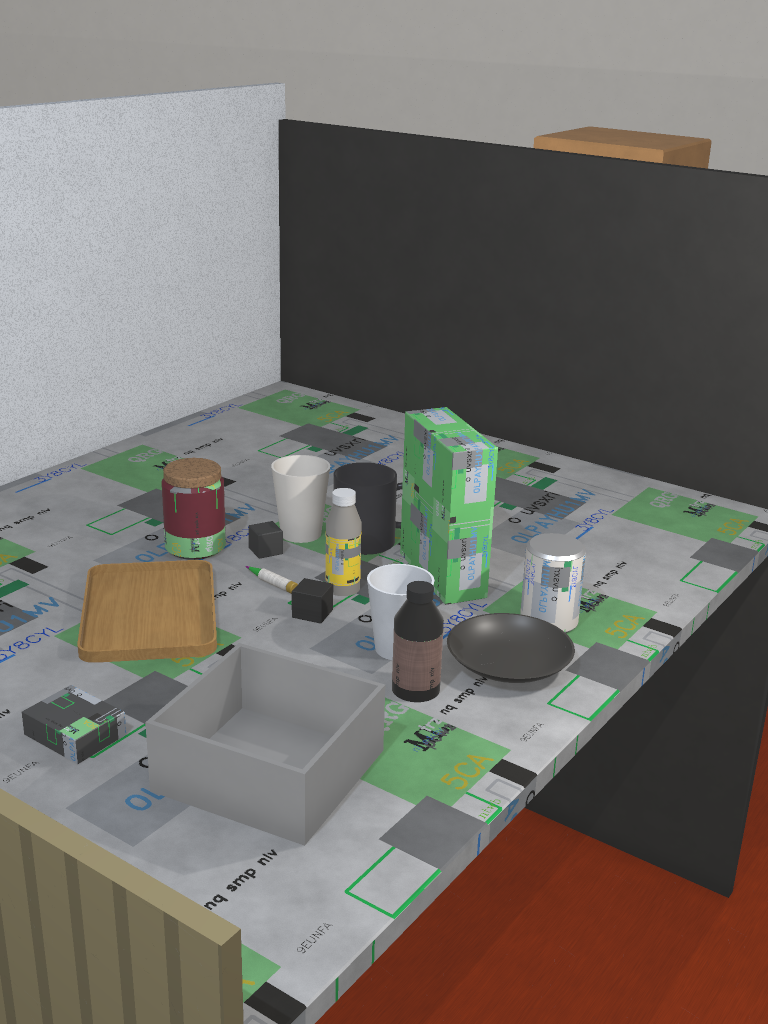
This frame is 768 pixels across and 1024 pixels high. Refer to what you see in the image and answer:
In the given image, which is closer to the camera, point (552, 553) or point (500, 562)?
point (552, 553)

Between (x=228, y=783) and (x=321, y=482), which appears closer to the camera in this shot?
(x=228, y=783)

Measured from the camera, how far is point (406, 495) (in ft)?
5.423

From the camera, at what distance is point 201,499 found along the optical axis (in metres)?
1.631

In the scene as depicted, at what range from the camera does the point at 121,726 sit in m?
1.280

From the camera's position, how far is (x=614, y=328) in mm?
1935

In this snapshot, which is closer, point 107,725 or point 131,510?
point 107,725

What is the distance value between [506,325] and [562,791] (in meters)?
0.907

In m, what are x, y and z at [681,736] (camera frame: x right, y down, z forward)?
(0.524, 0.395, 2.116)

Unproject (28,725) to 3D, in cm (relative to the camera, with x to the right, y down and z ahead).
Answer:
(-37.7, 22.6, 127.4)

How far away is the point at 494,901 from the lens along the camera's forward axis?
2.146m

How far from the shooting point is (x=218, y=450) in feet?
6.714

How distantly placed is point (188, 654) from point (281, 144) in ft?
3.747

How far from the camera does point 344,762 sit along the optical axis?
1.185 metres

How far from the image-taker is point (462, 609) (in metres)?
1.563

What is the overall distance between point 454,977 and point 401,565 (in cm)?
87.9

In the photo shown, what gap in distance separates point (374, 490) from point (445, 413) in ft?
0.486
